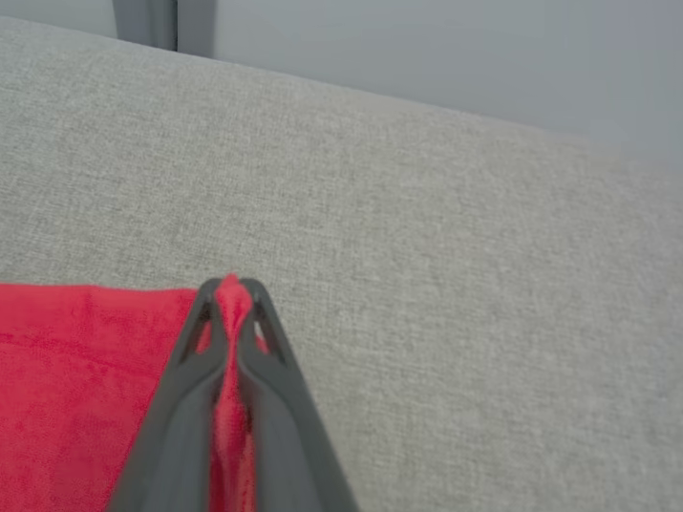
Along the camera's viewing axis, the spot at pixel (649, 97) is 54 cm out.
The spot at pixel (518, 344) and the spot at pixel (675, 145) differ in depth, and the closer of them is the spot at pixel (518, 344).
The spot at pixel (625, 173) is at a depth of 27 cm.
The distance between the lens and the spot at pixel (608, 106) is 55 cm.
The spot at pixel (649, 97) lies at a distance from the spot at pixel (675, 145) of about 8 cm.
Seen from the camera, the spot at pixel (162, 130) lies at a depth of 19 cm.
